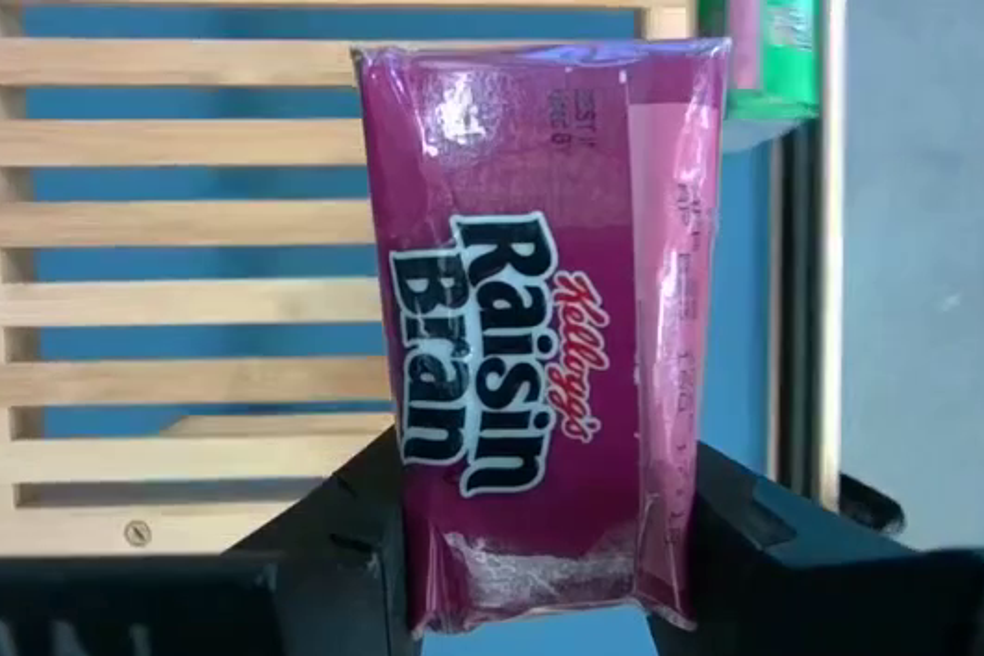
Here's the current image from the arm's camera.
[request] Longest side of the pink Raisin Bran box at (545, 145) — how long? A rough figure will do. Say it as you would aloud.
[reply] Seven centimetres
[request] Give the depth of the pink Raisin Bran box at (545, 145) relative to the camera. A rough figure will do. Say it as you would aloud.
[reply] Seven centimetres
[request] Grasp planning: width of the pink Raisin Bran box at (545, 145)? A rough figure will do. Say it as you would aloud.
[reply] Four centimetres
